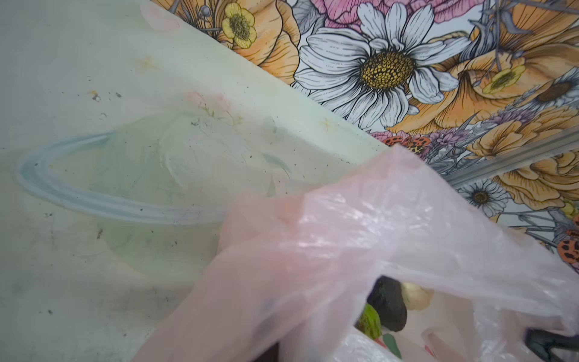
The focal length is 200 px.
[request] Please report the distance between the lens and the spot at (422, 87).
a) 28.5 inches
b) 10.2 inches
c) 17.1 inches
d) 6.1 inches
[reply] c) 17.1 inches
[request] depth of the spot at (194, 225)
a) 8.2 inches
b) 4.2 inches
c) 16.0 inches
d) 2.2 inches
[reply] a) 8.2 inches
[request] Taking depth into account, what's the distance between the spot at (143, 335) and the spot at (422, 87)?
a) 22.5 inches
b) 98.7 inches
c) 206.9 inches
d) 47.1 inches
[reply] a) 22.5 inches
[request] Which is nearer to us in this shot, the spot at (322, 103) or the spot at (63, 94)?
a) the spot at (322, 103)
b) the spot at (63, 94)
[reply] b) the spot at (63, 94)
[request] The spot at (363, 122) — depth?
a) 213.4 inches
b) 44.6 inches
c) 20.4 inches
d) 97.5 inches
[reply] c) 20.4 inches
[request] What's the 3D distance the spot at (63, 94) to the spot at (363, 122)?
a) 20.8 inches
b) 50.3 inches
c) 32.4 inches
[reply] a) 20.8 inches
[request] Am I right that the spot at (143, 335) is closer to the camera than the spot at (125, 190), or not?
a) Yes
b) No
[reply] a) Yes
